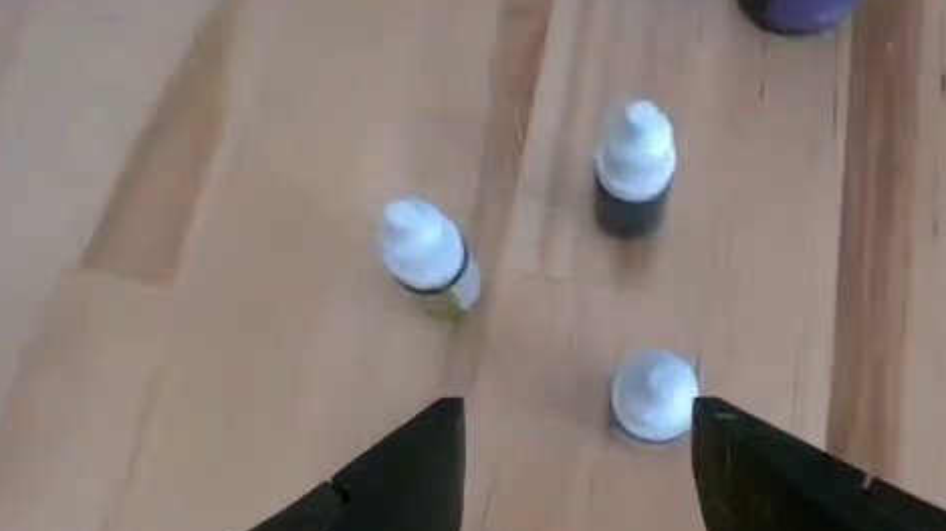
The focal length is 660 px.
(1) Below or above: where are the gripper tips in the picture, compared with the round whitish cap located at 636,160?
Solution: below
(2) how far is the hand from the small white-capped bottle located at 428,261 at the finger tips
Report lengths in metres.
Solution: 0.05
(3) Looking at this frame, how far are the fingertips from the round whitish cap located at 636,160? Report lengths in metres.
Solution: 0.06
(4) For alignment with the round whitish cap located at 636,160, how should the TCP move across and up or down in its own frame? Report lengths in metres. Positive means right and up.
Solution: (0.01, 0.04)
